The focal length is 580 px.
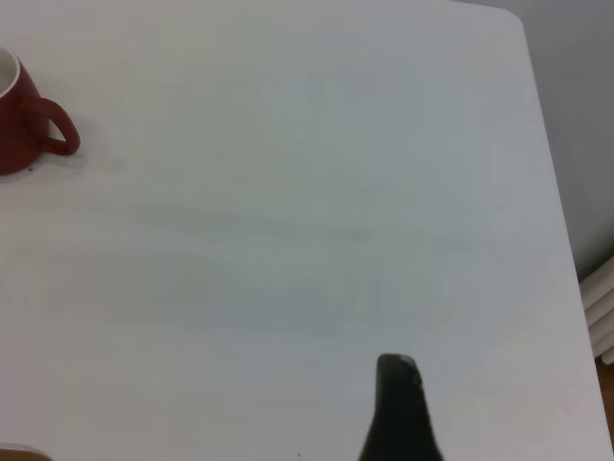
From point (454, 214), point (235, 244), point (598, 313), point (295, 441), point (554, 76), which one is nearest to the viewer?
point (295, 441)

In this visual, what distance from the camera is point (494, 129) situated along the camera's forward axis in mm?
626

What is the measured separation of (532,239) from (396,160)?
151 mm

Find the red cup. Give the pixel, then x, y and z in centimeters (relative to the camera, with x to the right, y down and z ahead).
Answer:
(27,115), at (-22.9, -10.0, 49.2)

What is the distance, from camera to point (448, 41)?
0.688 m

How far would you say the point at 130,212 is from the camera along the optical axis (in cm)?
53.0

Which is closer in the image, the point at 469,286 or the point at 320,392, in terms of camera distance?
the point at 320,392

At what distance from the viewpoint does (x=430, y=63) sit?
666mm

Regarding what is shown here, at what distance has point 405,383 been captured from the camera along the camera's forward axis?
4.33 inches

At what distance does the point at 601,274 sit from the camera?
1222 millimetres

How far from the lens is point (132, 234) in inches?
20.42

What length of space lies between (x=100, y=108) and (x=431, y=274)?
0.361m

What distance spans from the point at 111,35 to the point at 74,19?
0.046 meters

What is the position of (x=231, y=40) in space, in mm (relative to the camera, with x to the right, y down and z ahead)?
(-78, -216, 652)

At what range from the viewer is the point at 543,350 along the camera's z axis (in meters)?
0.503

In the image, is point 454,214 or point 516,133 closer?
point 454,214

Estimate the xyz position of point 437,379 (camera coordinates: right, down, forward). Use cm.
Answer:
(11.1, 11.8, 48.0)

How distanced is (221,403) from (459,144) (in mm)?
356
